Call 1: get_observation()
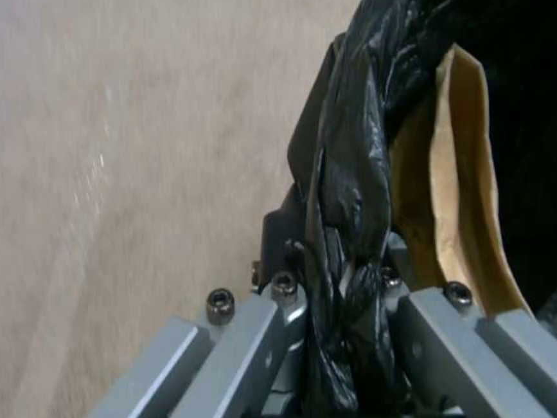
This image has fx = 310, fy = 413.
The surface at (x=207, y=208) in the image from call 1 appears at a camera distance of 0.552 m.
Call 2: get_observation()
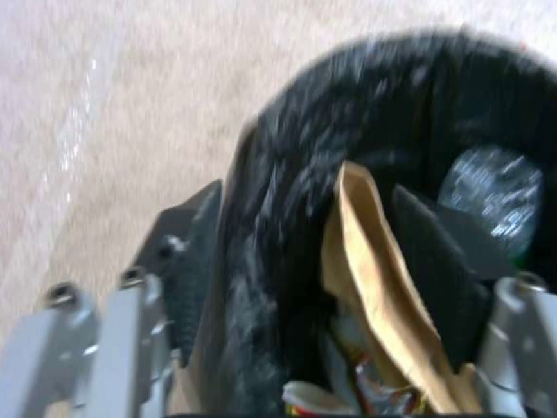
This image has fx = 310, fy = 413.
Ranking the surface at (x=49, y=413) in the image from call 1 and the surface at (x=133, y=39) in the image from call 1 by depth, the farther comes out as the surface at (x=133, y=39) in the image from call 1.
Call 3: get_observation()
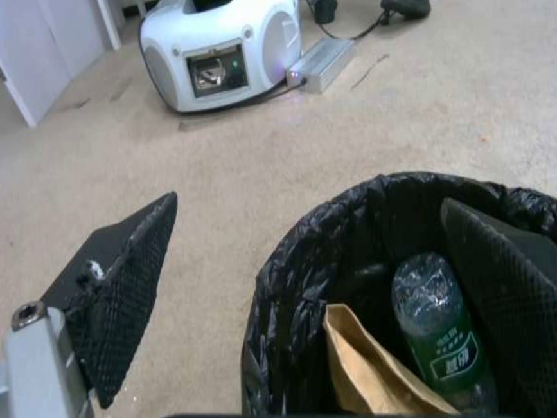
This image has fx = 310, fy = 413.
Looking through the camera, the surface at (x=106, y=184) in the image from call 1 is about 0.595 m away.
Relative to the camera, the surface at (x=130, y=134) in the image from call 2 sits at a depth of 0.442 m.
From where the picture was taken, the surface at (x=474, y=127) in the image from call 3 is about 0.760 m away.
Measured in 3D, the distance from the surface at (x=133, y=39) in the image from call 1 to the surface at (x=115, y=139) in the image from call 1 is 0.162 m.
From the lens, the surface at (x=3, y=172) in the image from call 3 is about 1.064 m away.
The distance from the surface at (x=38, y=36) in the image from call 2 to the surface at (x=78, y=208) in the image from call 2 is 0.267 m.
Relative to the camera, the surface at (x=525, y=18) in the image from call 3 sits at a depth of 1.098 m.
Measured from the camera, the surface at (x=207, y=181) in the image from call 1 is 0.579 m away.
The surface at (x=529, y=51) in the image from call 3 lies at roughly 0.949 m from the camera.
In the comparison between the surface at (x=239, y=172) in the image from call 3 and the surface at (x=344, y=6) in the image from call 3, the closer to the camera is the surface at (x=239, y=172) in the image from call 3.
